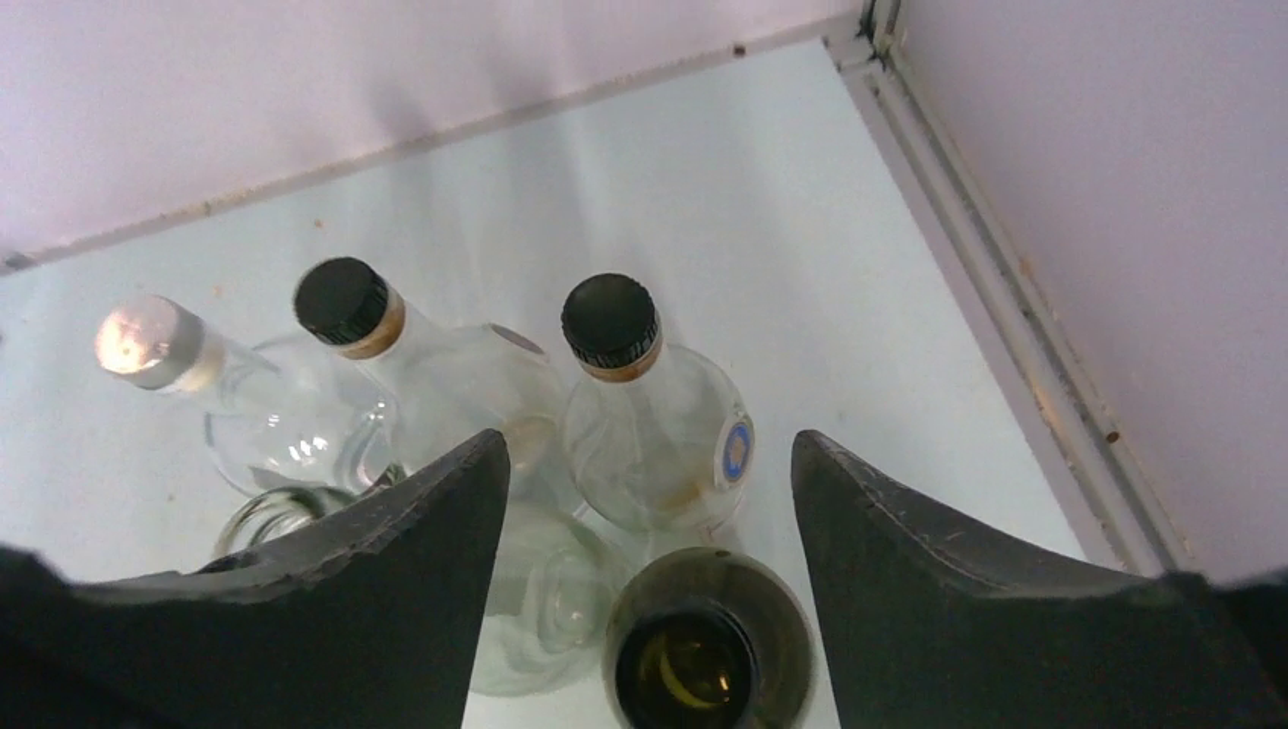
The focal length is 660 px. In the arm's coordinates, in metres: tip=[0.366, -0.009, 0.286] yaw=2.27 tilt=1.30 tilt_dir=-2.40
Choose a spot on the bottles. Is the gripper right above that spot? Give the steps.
Bottles: pixel (652, 433)
Where the gripper would land: (712, 572)
Gap right in the image: about -0.011 m
Gap up in the image: about 0.032 m
Image right, in the arm's axes = (cos(yaw), sin(yaw)) = (cos(2.27), sin(2.27)) = (-0.644, 0.765)
Image up, in the arm's axes = (-sin(yaw), cos(yaw)) = (-0.765, -0.644)
Move = gap right * image right + gap up * image up = -0.011 * (-0.644, 0.765) + 0.032 * (-0.765, -0.644) = (-0.017, -0.029) m
Goal = tip + move = (0.366, -0.009) + (-0.017, -0.029) = (0.349, -0.038) m
Length of the move = sqrt((-0.017)^2 + (-0.029)^2) = 0.034 m
Lined up (within 0.02 m)? 0.034 >= 0.02, so no
